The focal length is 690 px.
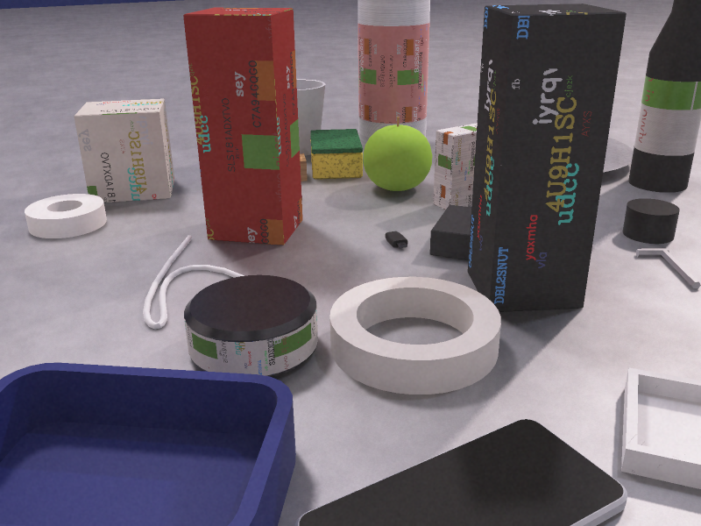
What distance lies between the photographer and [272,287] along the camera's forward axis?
461 millimetres

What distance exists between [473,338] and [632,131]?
66.9cm

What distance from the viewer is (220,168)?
23.40 inches

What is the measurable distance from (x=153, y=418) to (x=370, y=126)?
22.50 inches

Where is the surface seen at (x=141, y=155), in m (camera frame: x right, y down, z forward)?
(-0.215, -0.110, 0.707)

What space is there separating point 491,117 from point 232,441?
0.887 ft

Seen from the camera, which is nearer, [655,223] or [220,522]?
[220,522]

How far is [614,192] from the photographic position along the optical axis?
28.77 inches

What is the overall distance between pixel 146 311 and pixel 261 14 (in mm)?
244

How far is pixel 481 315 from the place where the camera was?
44.5cm

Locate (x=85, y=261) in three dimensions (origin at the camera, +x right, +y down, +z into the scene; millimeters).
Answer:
(-226, -1, 587)

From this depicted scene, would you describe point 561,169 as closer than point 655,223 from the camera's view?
Yes

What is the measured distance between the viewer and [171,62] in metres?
1.59

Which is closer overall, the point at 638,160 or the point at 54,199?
the point at 54,199

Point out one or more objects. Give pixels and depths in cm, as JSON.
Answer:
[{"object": "box", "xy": [125, 150], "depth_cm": 70.3}, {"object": "plug", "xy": [396, 239], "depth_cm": 60.3}]

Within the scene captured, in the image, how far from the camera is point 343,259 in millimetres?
585

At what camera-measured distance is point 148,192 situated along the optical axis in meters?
0.72

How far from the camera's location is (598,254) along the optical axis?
58.6 cm
